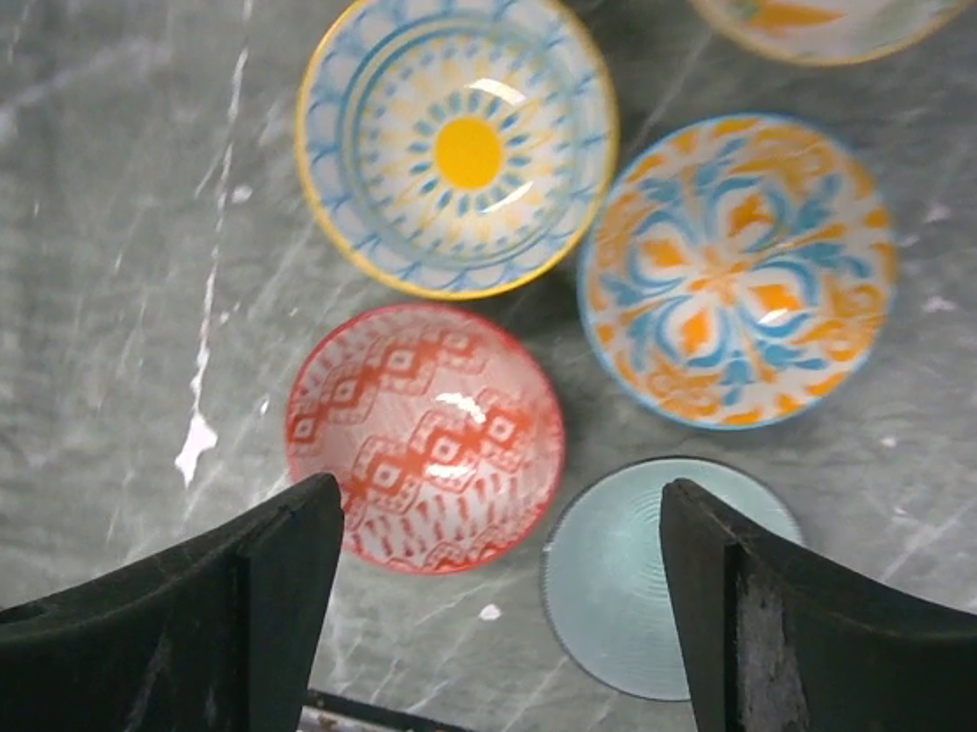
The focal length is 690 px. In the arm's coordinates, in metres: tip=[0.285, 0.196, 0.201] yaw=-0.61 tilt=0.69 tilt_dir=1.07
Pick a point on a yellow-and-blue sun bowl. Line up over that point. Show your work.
Yellow-and-blue sun bowl: pixel (455, 122)
Spot straight below the gripper: (550, 383)
Gap right in the image ≈ -0.046 m
Gap up in the image ≈ 0.109 m
Image right, in the arm's axes = (cos(yaw), sin(yaw)) = (cos(-0.61), sin(-0.61)) = (0.820, -0.573)
Image up, in the arm's axes = (-sin(yaw), cos(yaw)) = (0.573, 0.820)
Move = gap right · image right + gap up · image up = -0.046 · (0.820, -0.573) + 0.109 · (0.573, 0.820) = (0.025, 0.116) m
Goal = tip + move = (0.285, 0.196) + (0.025, 0.116) = (0.310, 0.312) m
Distance to move = √(0.025² + 0.116²) = 0.119 m
Already lined up (within 0.02 m)? 0.119 ≥ 0.02, so no
